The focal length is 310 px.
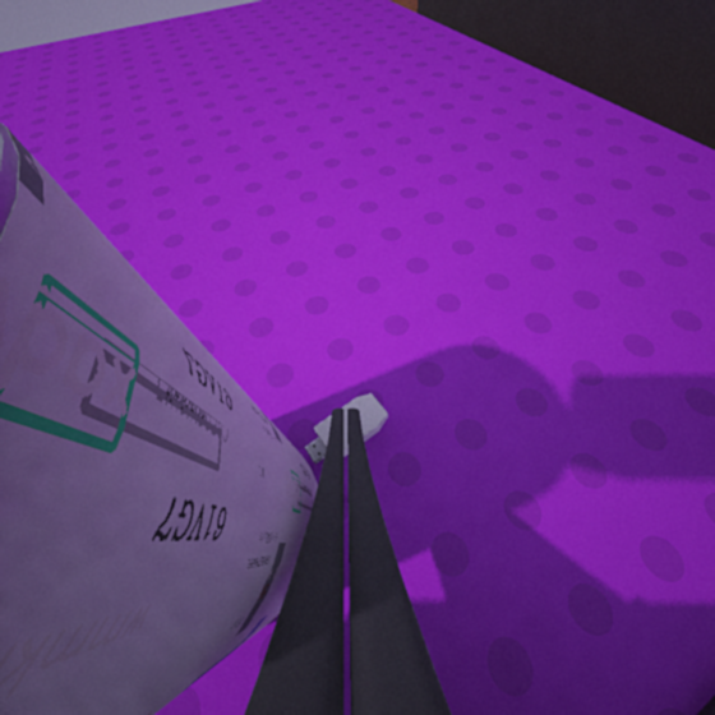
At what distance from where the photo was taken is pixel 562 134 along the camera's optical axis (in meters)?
0.239

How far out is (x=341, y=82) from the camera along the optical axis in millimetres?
310

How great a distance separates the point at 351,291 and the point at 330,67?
32.1 cm

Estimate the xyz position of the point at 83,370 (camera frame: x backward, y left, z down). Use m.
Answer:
(-0.021, 0.018, 0.001)

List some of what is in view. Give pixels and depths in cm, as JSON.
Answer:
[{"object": "plug", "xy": [369, 424], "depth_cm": 12.2}, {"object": "can", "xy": [123, 476], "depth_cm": 2.3}]

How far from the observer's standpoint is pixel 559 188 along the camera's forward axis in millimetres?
206

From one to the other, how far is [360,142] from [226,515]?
285 mm

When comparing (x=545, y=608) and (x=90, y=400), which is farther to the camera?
(x=545, y=608)

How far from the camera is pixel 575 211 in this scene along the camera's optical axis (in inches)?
7.60

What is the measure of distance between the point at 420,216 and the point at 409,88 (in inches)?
7.53

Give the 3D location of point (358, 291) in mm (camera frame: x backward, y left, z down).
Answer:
(-169, 0, -36)

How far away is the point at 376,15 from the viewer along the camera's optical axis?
0.412m

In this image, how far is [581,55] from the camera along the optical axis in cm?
38.2

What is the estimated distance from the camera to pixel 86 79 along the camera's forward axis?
0.349m

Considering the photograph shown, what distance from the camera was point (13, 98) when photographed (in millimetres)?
331

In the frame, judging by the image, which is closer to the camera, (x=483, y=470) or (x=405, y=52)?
(x=483, y=470)

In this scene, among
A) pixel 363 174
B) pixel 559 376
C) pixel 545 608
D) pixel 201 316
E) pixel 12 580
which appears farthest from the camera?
pixel 363 174

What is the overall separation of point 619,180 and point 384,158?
0.526 feet
